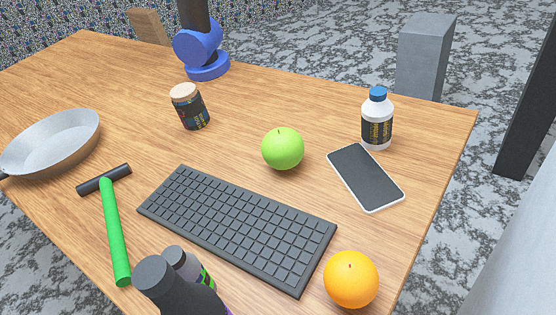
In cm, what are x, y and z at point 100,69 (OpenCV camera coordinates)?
(-62.3, -30.8, 113.0)

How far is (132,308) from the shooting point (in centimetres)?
49.0

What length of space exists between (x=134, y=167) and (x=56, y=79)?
0.690 m

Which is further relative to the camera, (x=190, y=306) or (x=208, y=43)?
(x=208, y=43)

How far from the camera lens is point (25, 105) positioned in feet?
3.412

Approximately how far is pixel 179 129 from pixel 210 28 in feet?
1.008

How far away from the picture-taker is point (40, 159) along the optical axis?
0.806 m

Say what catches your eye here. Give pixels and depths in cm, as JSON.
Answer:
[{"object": "phone", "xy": [364, 178], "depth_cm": 57.1}, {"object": "jar", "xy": [189, 105], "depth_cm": 72.3}, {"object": "keyboard", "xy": [242, 228], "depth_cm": 53.5}, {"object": "bottle", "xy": [377, 119], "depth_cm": 57.1}]

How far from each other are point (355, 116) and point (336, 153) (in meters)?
0.126

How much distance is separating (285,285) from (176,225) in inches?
8.91

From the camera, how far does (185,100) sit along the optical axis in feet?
2.341

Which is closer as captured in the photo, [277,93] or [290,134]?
[290,134]

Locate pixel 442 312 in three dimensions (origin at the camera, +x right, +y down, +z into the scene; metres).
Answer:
(0.637, 0.601, 1.247)

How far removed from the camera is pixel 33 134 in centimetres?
85.0

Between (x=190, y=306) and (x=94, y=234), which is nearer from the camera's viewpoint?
(x=190, y=306)

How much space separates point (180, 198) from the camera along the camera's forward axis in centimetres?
60.7

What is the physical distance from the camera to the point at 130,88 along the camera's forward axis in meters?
0.992

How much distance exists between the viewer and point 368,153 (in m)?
0.612
